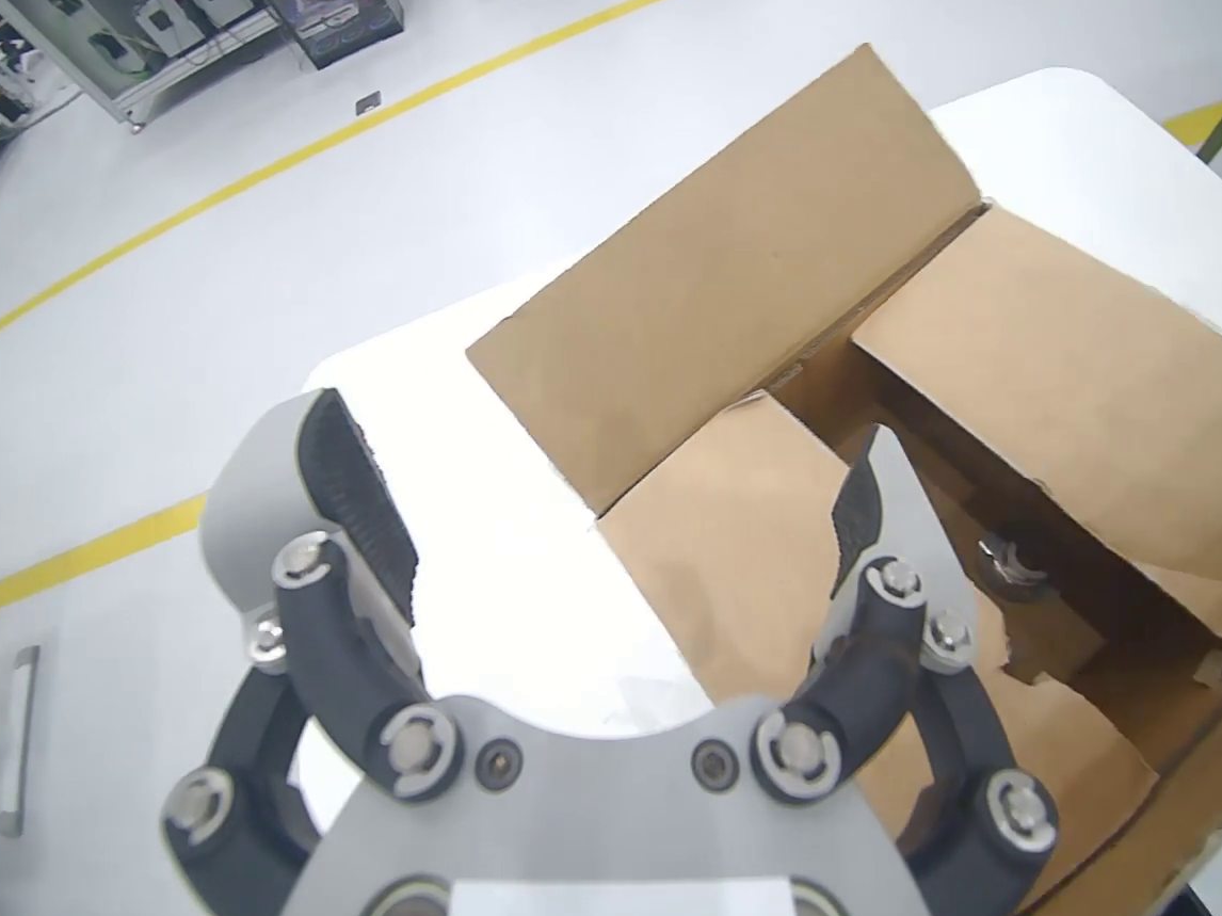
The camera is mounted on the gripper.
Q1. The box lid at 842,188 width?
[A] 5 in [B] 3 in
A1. [A]

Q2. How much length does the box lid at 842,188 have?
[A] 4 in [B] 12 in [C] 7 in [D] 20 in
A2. [B]

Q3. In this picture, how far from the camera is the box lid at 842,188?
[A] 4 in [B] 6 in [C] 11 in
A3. [C]

